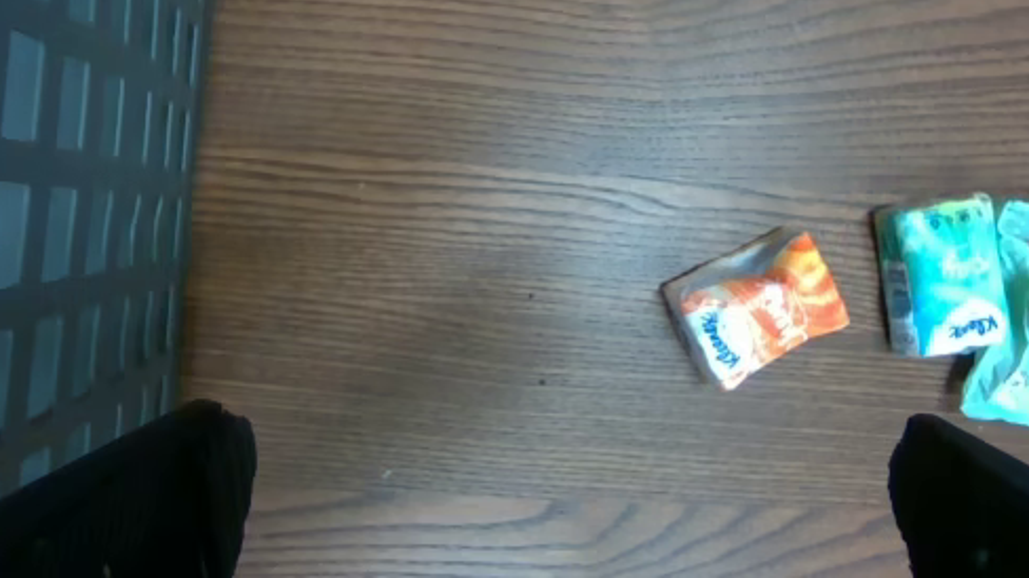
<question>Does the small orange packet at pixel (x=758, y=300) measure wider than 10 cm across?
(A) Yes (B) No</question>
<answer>B</answer>
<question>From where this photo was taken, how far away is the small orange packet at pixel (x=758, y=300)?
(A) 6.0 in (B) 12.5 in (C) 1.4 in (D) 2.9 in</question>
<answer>B</answer>
